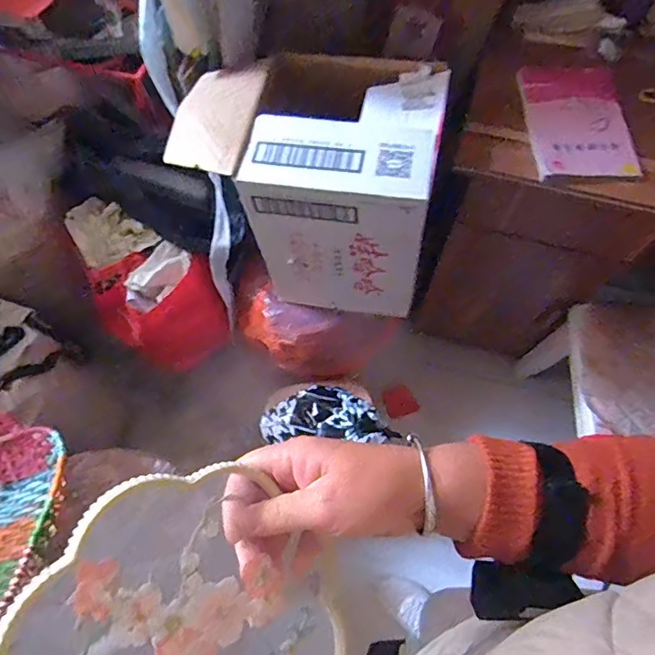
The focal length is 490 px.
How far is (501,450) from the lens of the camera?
1.003 feet

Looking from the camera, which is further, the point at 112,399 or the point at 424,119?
the point at 112,399

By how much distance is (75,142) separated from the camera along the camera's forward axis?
944 millimetres

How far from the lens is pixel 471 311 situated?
117.6 centimetres

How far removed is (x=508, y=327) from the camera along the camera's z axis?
3.826 feet

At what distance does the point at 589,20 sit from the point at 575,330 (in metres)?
0.511

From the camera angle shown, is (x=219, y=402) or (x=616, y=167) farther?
(x=219, y=402)

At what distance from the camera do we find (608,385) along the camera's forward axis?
908 mm

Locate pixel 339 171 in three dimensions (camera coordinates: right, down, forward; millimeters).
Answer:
(15, -202, 636)

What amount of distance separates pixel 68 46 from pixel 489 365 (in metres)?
1.139

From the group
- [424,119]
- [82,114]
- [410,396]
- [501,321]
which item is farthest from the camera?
[410,396]

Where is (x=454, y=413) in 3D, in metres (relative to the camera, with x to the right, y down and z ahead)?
(0.338, 0.229, 1.301)

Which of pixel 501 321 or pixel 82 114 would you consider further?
pixel 501 321

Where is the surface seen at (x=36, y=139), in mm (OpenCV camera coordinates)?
(-557, -360, 940)

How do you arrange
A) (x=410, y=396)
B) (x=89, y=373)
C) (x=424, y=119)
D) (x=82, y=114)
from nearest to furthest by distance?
(x=424, y=119)
(x=82, y=114)
(x=89, y=373)
(x=410, y=396)

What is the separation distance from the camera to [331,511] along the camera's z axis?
279mm

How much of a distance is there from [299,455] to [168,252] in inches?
27.89

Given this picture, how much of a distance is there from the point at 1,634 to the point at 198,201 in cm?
84.2

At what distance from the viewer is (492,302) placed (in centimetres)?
111.5

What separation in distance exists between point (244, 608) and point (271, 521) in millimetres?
53

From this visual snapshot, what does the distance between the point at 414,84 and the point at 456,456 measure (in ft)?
1.894

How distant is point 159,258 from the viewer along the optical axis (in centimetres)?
91.5

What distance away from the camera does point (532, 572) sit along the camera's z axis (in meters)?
0.313
